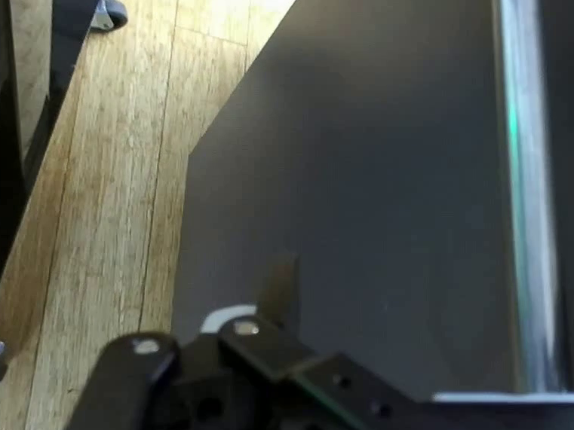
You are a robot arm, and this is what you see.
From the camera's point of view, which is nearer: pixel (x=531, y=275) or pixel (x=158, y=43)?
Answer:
Pixel (x=531, y=275).
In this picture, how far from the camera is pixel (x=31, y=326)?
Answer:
Approx. 838 millimetres.
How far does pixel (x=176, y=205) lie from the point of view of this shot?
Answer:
Approx. 954 millimetres.
